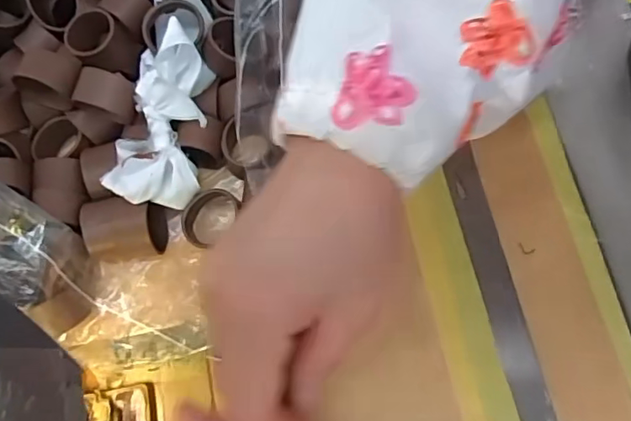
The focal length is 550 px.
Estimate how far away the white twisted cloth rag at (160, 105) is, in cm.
26.8
